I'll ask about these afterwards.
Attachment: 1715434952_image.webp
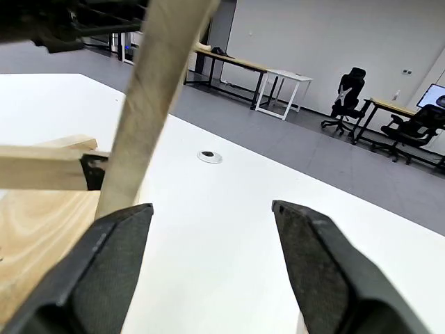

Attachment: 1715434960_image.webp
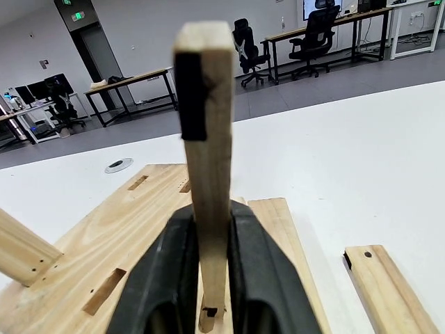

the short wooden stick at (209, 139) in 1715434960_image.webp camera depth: 55 mm.
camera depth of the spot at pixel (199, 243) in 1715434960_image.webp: 78 mm.
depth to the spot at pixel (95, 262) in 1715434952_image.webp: 57 mm.
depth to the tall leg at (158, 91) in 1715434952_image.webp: 100 mm.
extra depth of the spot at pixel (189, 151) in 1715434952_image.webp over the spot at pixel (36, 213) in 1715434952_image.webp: 217 mm.
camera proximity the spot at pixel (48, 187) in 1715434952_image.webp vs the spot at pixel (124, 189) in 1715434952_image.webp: The spot at pixel (124, 189) in 1715434952_image.webp.
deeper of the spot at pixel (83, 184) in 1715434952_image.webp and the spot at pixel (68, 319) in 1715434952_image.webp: The spot at pixel (83, 184) in 1715434952_image.webp.
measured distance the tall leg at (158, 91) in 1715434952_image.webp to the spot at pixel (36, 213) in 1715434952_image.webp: 228 mm.
